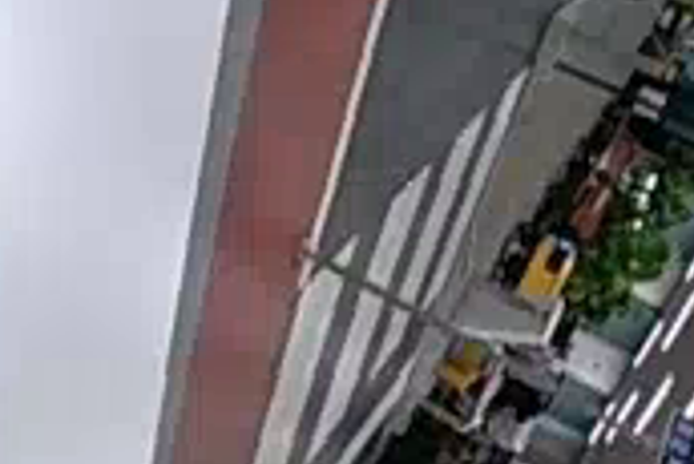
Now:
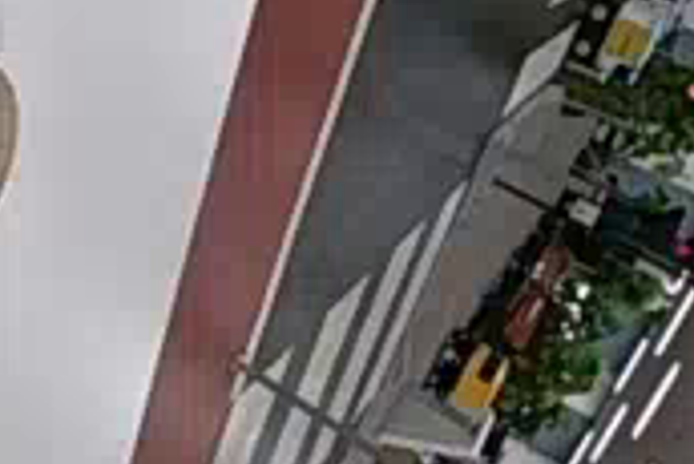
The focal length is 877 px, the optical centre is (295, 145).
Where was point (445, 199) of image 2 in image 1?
[505, 88]
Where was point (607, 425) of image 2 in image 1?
[678, 313]
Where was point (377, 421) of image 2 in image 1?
[447, 308]
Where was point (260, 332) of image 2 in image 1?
[323, 220]
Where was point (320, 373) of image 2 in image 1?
[387, 261]
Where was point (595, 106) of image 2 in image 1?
out of view
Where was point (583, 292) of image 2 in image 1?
[650, 181]
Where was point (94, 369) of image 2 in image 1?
[130, 127]
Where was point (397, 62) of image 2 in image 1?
out of view
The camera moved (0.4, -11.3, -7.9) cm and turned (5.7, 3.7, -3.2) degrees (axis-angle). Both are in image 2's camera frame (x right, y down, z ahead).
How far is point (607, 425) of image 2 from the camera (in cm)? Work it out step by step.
Match in image 1: (678, 313)
Lens distortion: small
With the camera's turn undone = (678, 313) rotated by (-5.7, -3.7, 3.2) degrees = (609, 420)
Shift in y = 420 - 425 = -5 px, too small to triangulate
Estimated depth ≈ 1295.8 cm
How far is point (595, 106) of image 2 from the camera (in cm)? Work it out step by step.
Match in image 1: out of view, so can't triangulate
Estimated depth ≈ 851.7 cm
